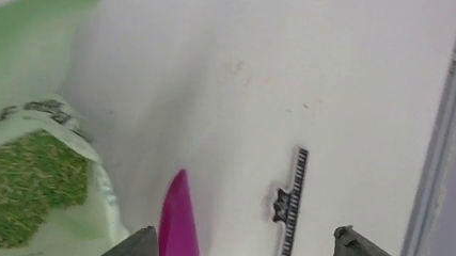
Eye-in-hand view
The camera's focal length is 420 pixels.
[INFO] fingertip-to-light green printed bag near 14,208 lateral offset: left 20.5cm
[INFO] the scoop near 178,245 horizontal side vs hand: left
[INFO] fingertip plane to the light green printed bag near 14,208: 13.5cm
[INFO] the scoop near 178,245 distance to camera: 39.9cm
